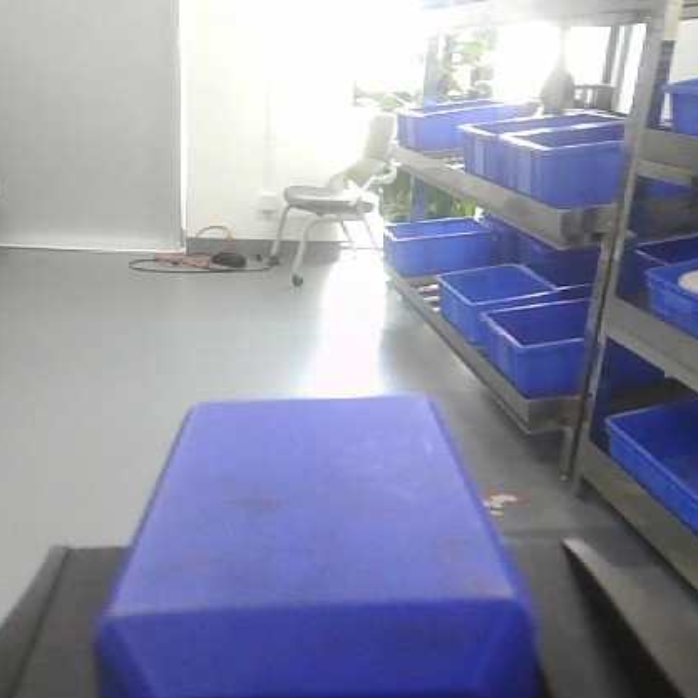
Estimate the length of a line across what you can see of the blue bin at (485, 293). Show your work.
Actual size ≈ 33.6 cm
Opposite edges: (446, 317), (527, 270)
Size in pixels = √((527 − 446)² + (317 − 270)²) = 94 px
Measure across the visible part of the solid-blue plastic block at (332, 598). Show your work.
Actual size ≈ 3.7 cm
Opposite edges: (107, 601), (527, 597)
Size in pixels = √((527 − 107)² + (601 − 597)²) = 420 px
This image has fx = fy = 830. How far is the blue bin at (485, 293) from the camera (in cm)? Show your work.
Depth = focal length × actual size / size in pixels = 830 × 33.6 / 94 = 296.7 cm
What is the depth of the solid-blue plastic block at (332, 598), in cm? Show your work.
Depth = focal length × actual size / size in pixels = 830 × 3.7 / 420 = 7.3 cm
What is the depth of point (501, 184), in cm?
250.7
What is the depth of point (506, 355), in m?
2.421
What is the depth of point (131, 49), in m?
4.135
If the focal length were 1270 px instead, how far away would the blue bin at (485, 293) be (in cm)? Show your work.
Depth = focal length × actual size / size in pixels = 1270 × 33.6 / 94 = 454.0 cm
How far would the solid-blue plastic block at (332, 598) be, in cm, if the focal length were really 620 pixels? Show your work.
Depth = focal length × actual size / size in pixels = 620 × 3.7 / 420 = 5.5 cm
